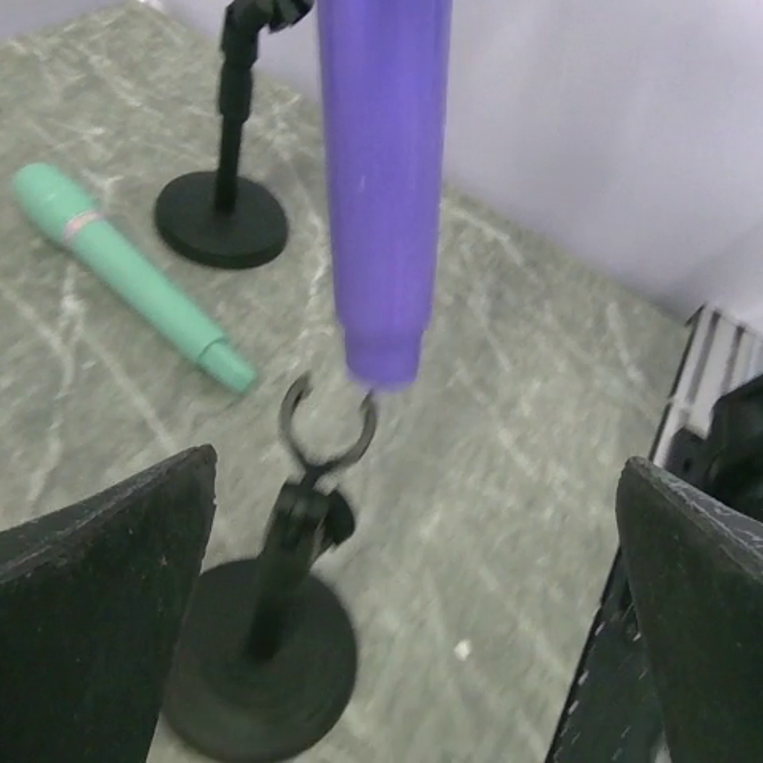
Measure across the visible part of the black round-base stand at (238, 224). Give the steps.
Physical size ≈ 10.8 cm
Opposite edges: (154, 208), (289, 234)
Apparent size = √((289 − 154)² + (234 − 208)²) = 137 px
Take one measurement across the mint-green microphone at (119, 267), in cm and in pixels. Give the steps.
Physical size ≈ 23.7 cm
Opposite edges: (21, 169), (243, 392)
Apparent size = √((243 − 21)² + (392 − 169)²) = 315 px
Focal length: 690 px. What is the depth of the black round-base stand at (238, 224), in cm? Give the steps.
Depth = focal length × physical size / apparent size = 690 × 10.8 / 137 = 54.4 cm
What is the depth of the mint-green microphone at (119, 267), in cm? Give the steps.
Depth = focal length × physical size / apparent size = 690 × 23.7 / 315 = 51.9 cm
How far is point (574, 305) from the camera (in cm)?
67.2
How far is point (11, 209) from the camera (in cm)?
52.6
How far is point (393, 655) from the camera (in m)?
0.418
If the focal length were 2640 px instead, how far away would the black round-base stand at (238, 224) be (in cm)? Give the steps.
Depth = focal length × physical size / apparent size = 2640 × 10.8 / 137 = 208.1 cm
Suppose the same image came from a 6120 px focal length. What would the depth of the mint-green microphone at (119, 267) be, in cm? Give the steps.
Depth = focal length × physical size / apparent size = 6120 × 23.7 / 315 = 460.5 cm
